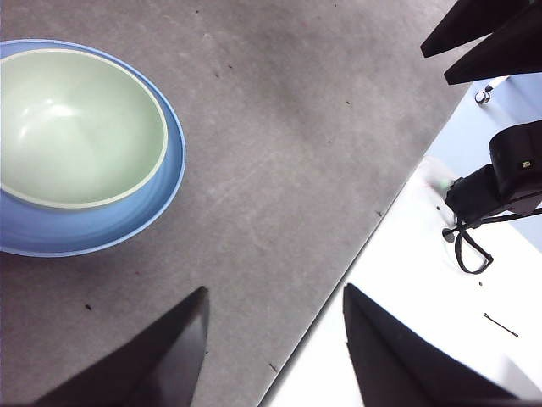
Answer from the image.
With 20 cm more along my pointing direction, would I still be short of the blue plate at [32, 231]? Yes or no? no
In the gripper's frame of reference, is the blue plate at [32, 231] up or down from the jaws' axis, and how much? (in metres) 0.034 m down
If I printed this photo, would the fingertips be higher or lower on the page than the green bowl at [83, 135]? lower
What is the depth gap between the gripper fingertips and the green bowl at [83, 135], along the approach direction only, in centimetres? 20.0 cm
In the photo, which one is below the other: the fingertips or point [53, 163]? the fingertips
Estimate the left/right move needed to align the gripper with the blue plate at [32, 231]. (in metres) 0.161 m left
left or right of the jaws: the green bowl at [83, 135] left
